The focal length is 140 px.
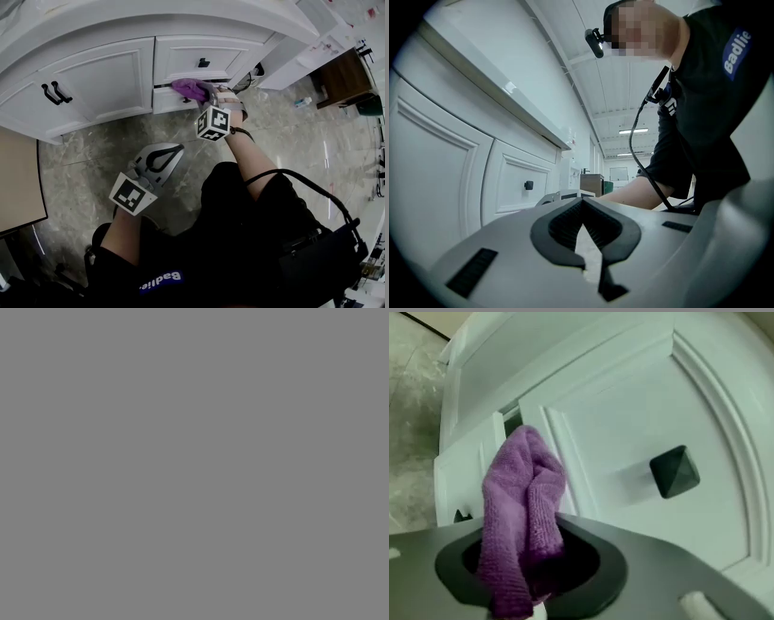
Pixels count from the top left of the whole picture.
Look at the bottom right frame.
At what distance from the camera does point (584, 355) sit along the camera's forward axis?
131 millimetres

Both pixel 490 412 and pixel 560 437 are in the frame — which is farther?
pixel 490 412

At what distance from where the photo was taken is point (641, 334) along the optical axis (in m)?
0.11

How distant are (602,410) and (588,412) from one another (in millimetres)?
15

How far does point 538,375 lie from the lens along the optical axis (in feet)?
0.48

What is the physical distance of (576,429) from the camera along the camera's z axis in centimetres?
13.8

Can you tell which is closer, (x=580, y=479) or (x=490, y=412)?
(x=580, y=479)

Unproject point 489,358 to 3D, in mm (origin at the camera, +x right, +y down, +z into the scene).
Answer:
(-171, -212, 193)

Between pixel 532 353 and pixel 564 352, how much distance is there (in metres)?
0.06

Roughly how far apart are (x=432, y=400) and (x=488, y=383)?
0.44 metres

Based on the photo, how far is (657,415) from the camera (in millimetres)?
116

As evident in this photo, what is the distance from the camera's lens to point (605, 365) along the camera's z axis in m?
0.12

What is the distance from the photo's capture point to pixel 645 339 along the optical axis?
0.11 meters

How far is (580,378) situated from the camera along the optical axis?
0.13m

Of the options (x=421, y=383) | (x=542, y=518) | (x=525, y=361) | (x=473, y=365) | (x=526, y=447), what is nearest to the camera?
(x=542, y=518)

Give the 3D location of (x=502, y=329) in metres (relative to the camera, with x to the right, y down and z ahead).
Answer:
(-0.149, -0.291, 0.188)

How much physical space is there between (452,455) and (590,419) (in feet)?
0.78
